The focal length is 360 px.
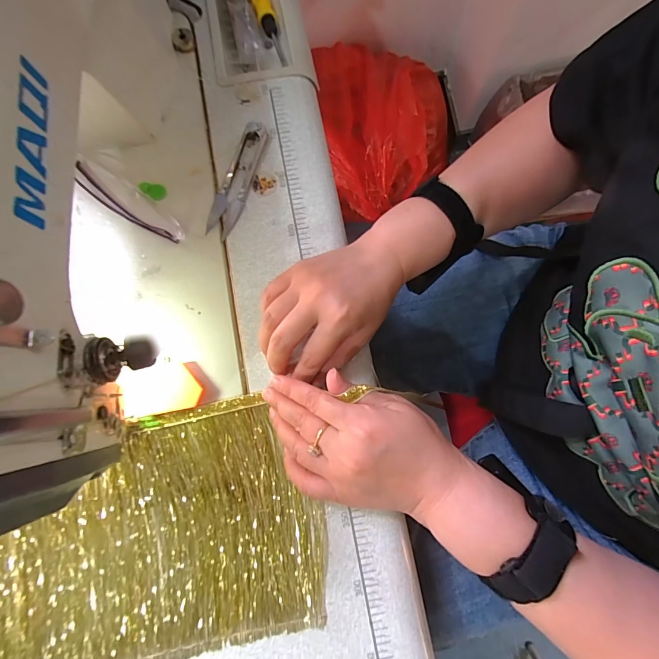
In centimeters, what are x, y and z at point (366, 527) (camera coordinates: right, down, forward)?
(2.9, 15.9, 28.9)

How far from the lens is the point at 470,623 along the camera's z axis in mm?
371

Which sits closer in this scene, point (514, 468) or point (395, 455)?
point (395, 455)

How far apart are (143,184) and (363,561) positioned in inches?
15.00

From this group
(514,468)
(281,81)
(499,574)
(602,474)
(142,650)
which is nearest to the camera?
(499,574)

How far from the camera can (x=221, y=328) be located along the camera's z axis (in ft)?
1.05

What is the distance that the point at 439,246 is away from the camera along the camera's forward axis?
0.30 m

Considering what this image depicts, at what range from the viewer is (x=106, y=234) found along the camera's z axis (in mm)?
330

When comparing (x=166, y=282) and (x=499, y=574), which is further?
(x=166, y=282)

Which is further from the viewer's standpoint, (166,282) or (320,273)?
(166,282)

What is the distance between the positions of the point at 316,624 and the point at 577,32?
1120 mm

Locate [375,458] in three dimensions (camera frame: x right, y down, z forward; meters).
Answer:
(0.030, 0.084, 0.235)

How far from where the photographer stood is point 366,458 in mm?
234

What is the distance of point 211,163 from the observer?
34.7 cm

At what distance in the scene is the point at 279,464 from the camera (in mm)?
295

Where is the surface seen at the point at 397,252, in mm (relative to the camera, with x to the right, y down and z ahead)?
(55, -63, 295)

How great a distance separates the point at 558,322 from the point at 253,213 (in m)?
0.30

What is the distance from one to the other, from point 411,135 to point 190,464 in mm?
797

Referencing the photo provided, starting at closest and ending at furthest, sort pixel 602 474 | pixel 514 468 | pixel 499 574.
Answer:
pixel 499 574 → pixel 602 474 → pixel 514 468

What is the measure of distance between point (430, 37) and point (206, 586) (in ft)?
4.17

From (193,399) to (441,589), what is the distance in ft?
1.04

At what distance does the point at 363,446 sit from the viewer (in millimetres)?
232

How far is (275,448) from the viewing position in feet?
0.98
